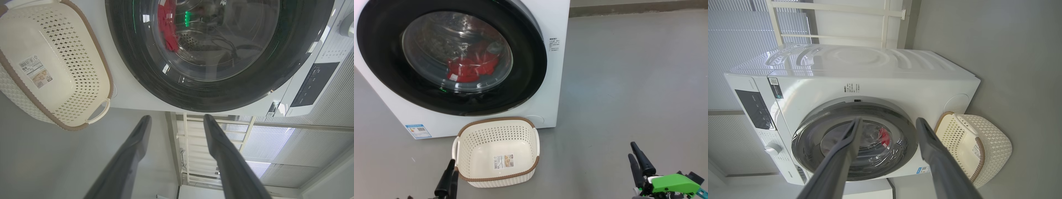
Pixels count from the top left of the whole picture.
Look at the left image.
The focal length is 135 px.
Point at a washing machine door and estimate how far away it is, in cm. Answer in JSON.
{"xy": [132, 69], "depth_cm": 38.8}
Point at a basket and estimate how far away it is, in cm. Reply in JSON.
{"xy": [83, 36], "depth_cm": 37.5}
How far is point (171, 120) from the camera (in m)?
1.708
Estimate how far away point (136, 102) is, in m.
0.533
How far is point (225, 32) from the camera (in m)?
0.367
